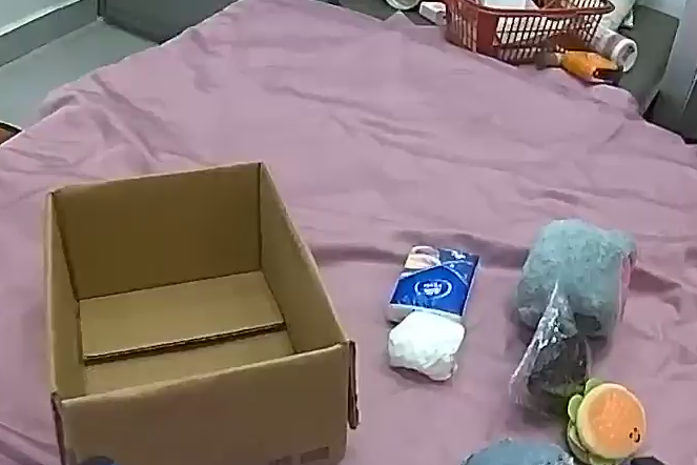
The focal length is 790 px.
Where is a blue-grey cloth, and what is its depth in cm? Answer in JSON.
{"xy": [578, 257], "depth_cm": 48.7}
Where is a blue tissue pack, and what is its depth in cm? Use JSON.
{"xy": [437, 276], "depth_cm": 53.9}
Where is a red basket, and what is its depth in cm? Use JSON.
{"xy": [508, 34], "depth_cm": 87.1}
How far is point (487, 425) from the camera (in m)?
0.476
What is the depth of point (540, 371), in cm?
45.9
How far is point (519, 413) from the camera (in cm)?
48.5
